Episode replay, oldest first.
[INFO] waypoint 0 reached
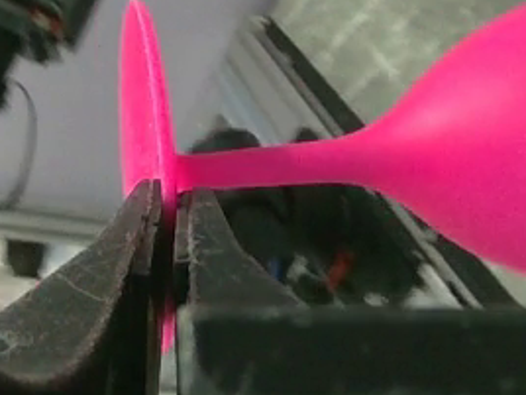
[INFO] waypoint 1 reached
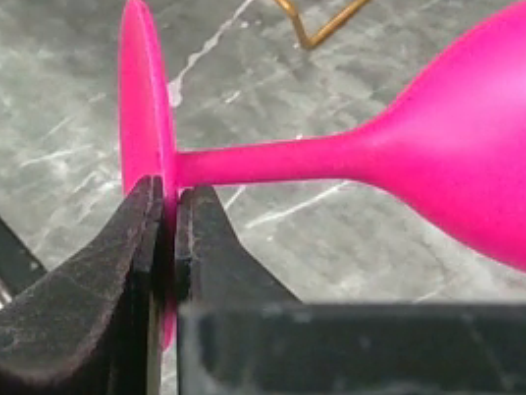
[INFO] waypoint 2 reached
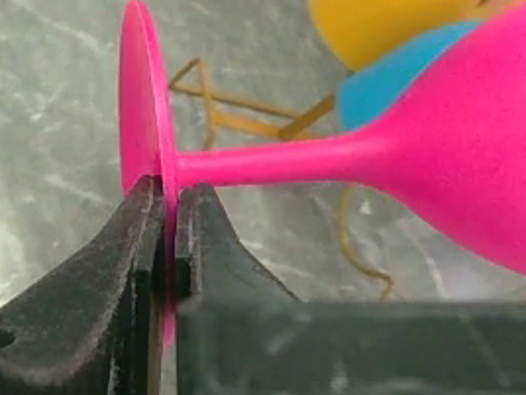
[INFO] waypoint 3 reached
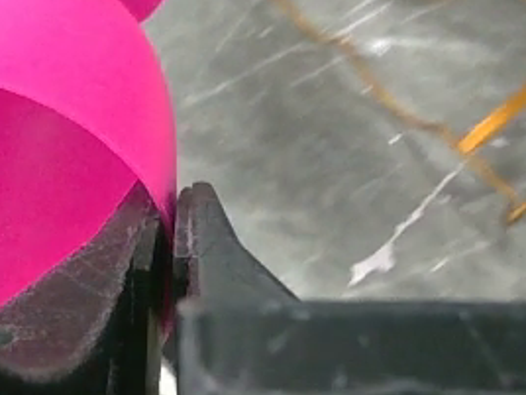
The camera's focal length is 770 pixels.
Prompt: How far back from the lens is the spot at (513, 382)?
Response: Approx. 3.4 centimetres

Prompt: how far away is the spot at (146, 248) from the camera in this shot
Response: Approx. 10.8 centimetres

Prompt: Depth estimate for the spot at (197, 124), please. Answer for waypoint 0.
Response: Approx. 89.6 centimetres

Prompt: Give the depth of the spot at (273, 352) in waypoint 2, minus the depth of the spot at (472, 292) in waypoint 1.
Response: -39.6 centimetres

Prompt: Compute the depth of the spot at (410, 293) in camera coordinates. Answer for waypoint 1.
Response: Approx. 43.5 centimetres

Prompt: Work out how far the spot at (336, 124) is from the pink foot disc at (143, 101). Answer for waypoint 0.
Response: Approx. 52.9 centimetres

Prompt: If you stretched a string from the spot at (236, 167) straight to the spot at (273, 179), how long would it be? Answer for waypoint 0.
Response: Approx. 1.0 centimetres

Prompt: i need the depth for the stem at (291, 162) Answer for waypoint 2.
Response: Approx. 17.6 centimetres

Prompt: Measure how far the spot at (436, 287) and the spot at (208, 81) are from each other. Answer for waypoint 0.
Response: Approx. 41.4 centimetres

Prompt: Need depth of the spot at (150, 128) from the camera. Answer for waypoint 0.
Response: Approx. 15.9 centimetres

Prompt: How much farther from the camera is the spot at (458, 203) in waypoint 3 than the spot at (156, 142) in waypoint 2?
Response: 42.1 centimetres

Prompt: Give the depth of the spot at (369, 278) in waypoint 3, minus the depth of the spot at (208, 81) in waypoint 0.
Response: -31.4 centimetres

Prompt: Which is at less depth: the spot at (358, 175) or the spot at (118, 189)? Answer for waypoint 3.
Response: The spot at (118, 189)

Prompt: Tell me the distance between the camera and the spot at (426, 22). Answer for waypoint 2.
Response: Approx. 43.9 centimetres

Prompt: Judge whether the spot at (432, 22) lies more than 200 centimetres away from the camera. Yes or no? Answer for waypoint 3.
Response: No

